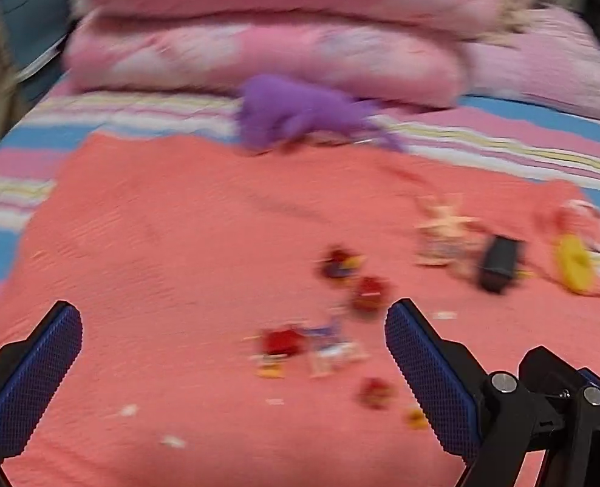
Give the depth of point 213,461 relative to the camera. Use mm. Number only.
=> 269
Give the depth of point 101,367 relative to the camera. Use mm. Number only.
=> 297
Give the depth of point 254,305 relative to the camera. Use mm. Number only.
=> 369
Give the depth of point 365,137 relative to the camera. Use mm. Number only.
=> 508
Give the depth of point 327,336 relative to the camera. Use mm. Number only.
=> 349
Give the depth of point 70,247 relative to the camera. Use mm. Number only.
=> 363
